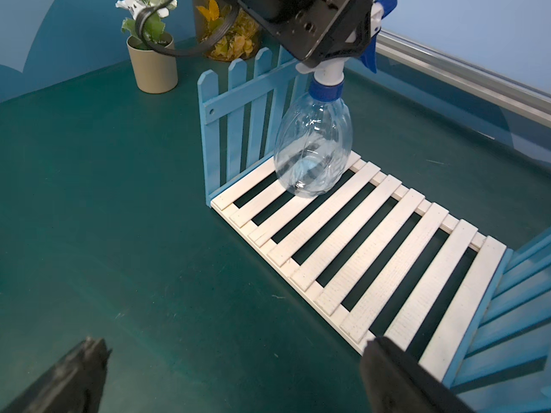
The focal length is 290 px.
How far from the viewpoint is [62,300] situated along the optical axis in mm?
266

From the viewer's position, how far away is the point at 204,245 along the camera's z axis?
0.335 meters

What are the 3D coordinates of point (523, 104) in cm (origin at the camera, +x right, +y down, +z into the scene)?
(36.3, -14.3, 49.2)

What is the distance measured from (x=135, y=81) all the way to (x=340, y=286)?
48.2 cm

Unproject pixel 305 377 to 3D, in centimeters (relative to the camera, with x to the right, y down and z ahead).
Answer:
(2.5, 14.6, 27.3)

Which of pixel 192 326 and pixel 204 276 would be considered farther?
pixel 204 276

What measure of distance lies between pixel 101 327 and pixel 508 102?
2.028 ft

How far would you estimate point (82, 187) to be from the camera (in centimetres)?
35.4

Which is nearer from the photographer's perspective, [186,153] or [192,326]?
[192,326]

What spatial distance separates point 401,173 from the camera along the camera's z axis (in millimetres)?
463

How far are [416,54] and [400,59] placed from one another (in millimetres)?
23

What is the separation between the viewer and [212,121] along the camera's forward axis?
273mm

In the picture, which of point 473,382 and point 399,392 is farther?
point 473,382

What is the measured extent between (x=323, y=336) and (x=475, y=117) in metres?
0.463

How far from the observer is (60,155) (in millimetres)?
381

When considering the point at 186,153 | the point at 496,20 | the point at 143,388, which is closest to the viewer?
the point at 143,388

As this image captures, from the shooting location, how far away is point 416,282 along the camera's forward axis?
35.4 centimetres

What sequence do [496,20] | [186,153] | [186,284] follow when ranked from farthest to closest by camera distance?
1. [496,20]
2. [186,153]
3. [186,284]

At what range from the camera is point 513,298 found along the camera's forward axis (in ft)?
0.975

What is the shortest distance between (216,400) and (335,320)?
5.26 inches

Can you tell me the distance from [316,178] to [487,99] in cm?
34.2

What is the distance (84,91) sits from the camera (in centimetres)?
48.5

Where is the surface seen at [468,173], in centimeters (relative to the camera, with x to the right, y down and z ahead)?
(28.4, -4.7, 48.6)
